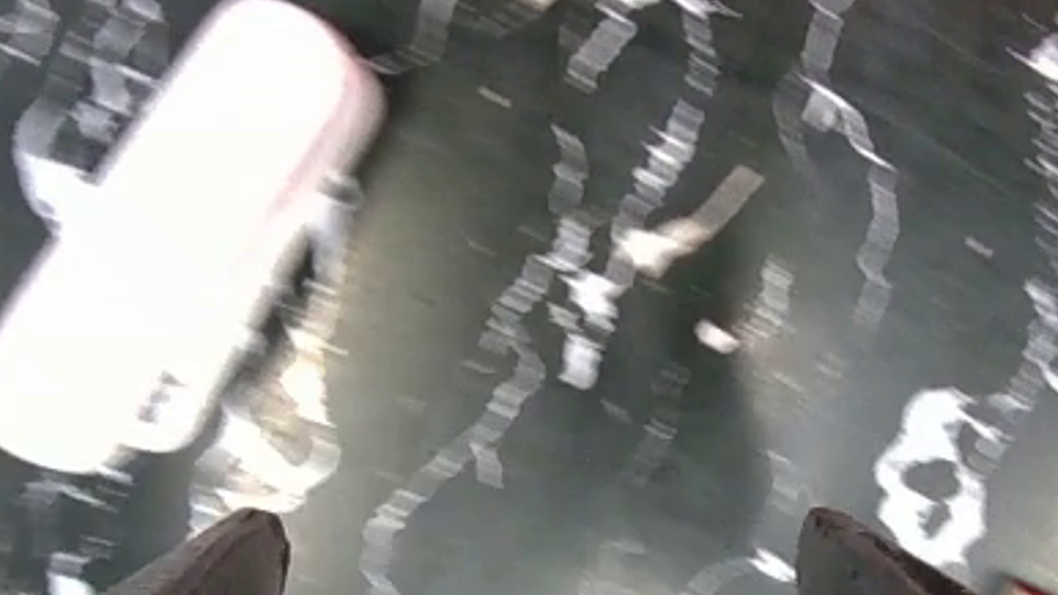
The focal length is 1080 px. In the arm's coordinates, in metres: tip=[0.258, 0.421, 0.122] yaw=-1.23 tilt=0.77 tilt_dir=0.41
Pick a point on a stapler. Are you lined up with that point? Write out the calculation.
Stapler: at (174, 231)
Going straight down, the gripper lands at: (582, 439)
Gap right in the picture ≈ -0.077 m
Gap up in the picture ≈ 0.049 m
Picture right, in the arm's axes = (cos(yaw), sin(yaw)) = (cos(-1.23), sin(-1.23)) = (0.334, -0.942)
Picture up, in the arm's axes = (-sin(yaw), cos(yaw)) = (0.942, 0.334)
Move = gap right × picture right + gap up × picture up = -0.077 × (0.334, -0.942) + 0.049 × (0.942, 0.334) = (0.020, 0.089) m
Goal = tip + move = (0.258, 0.421) + (0.020, 0.089) = (0.278, 0.510) m
Length of the move = √(0.020² + 0.089²) = 0.091 m
Lined up (within 0.02 m)? 0.091 ≥ 0.02, so no
